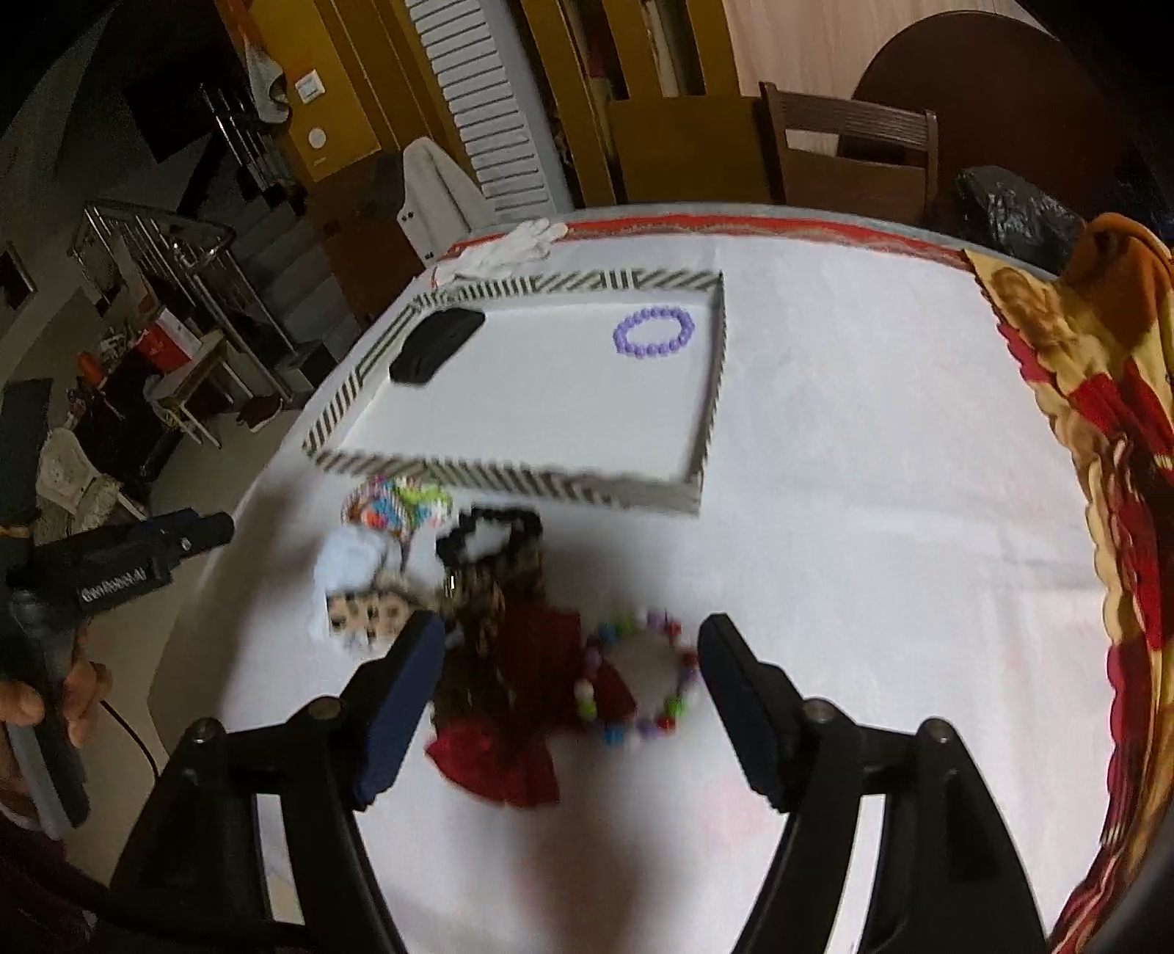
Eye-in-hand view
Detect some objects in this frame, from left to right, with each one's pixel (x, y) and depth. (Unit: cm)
1. white striped tray: [366, 398]; 40.5 cm
2. colorful hair tie: [400, 507]; 29.5 cm
3. black pouch: [442, 334]; 39.7 cm
4. black scrunchie: [525, 524]; 27.5 cm
5. white glove: [530, 240]; 52.7 cm
6. dark red bow: [540, 649]; 22.0 cm
7. purple beaded bracelet: [623, 346]; 35.1 cm
8. brown wooden chair: [706, 148]; 71.0 cm

